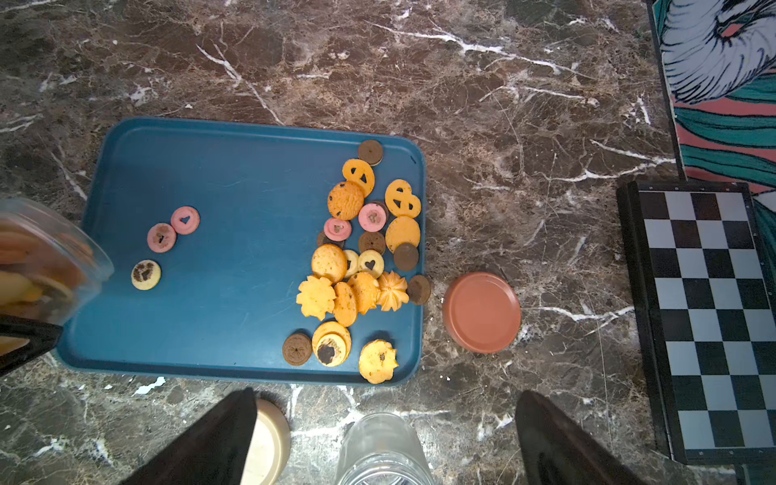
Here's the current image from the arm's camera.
**Could you estimate how far the blue tray located at (235, 176) is from the fingertips of the gripper? I need it in cm. Tell me briefly.**
From the fingertips, the distance to the blue tray located at (235, 176) comes to 32.0 cm.

